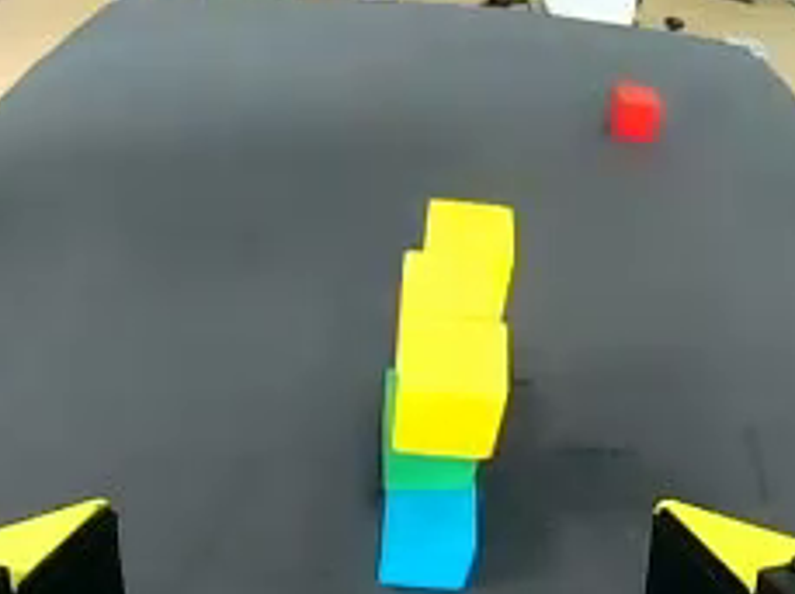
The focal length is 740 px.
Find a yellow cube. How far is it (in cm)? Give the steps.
Position in the image: (453, 359)
Opposite edges: (444, 457), (458, 319)
Size in pixels = √((458 - 444)² + (457 - 319)²) = 139 px
True size ≈ 4.1 cm
Distance from the camera = focal length · true size / size in pixels = 740 · 4.1 / 139 = 21.8 cm
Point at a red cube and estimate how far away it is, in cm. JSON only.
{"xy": [640, 109], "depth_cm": 49.4}
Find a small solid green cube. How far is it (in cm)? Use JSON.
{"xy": [400, 470], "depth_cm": 23.3}
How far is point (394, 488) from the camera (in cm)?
23.5
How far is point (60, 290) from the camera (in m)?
0.345
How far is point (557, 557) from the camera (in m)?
0.250
